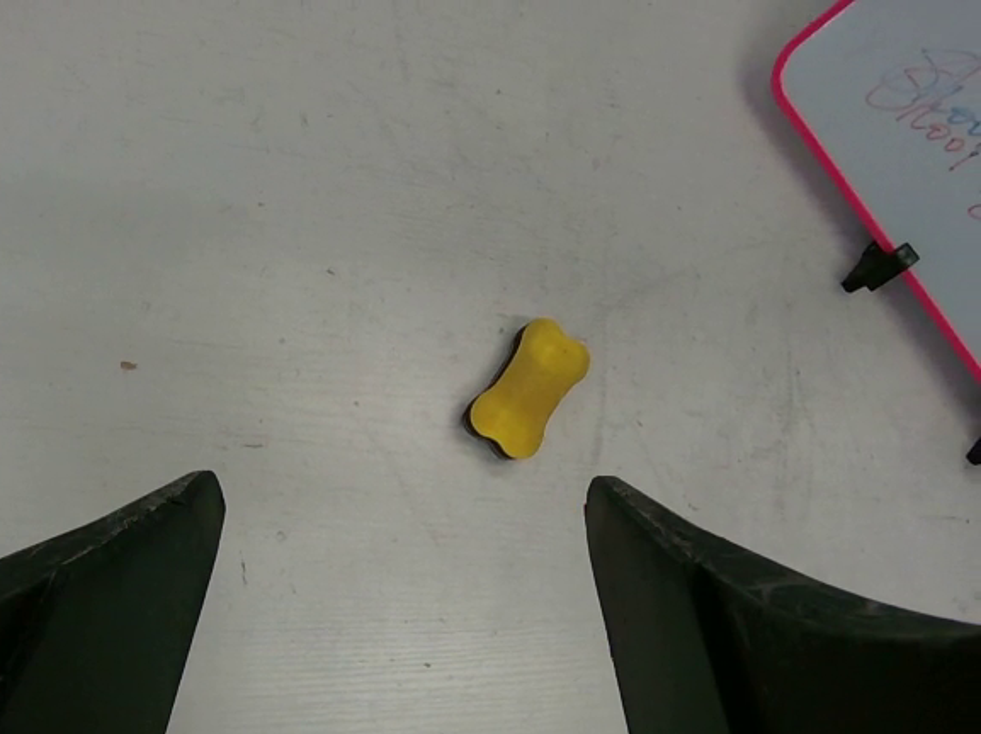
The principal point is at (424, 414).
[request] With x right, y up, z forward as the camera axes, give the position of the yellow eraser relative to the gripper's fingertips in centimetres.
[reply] (4.8, 1.8, 18.2)
